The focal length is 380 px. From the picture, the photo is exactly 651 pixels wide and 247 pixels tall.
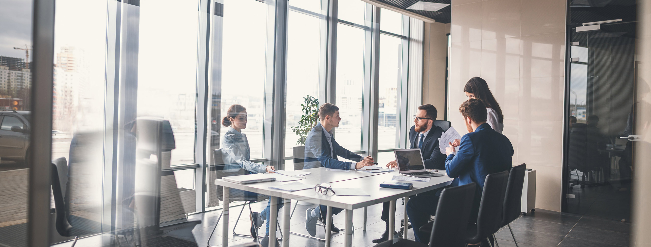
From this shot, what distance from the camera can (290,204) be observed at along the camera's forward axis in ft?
9.37

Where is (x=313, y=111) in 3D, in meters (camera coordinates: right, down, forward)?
(-0.17, -0.17, 5.57)

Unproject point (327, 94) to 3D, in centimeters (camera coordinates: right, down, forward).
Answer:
(3, -46, 593)

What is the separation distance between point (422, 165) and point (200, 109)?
202 centimetres

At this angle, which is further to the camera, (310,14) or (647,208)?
(310,14)

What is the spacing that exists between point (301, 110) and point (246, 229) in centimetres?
231

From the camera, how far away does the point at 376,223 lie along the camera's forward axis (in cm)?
448

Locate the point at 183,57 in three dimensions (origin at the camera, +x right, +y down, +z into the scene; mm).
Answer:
(-987, -457, 2619)

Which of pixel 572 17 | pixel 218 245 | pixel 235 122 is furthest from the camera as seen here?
pixel 572 17

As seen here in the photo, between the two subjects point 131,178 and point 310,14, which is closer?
point 131,178

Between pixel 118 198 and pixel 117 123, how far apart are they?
0.42 meters

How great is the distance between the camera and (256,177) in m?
2.92

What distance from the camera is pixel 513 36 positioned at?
554 cm

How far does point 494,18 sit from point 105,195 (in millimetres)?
5624

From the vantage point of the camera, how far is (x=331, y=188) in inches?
101

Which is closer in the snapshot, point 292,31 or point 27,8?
point 27,8

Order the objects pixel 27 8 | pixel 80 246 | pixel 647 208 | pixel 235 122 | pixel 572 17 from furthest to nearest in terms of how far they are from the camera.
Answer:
pixel 572 17 → pixel 235 122 → pixel 80 246 → pixel 27 8 → pixel 647 208

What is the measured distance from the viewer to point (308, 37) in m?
5.47

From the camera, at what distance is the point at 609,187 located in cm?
485

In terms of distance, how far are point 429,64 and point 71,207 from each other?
7121mm

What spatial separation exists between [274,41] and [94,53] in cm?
283

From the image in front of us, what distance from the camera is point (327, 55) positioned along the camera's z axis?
5.87 metres

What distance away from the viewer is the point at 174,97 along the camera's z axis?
2520 mm
